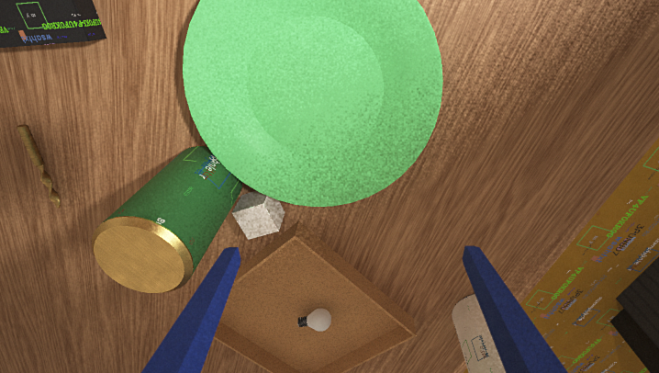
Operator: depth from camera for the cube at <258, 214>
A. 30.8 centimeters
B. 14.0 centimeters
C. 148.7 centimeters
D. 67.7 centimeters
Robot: A.
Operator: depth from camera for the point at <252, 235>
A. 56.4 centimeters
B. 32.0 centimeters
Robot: B.
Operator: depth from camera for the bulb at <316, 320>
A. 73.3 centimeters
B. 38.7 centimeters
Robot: B.
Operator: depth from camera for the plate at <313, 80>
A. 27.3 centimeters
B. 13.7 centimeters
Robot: A.
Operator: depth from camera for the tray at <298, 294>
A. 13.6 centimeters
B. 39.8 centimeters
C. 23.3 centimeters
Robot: B.
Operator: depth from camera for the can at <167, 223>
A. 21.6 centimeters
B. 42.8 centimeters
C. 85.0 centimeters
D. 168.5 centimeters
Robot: A.
